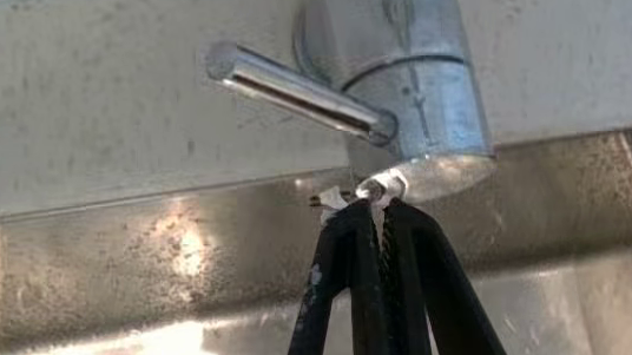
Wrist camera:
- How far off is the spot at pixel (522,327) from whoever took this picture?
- 53.6cm
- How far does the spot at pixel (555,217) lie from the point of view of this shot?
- 46.1cm
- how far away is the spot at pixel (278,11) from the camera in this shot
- 36.1cm
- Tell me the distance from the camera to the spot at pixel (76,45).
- 34.8cm
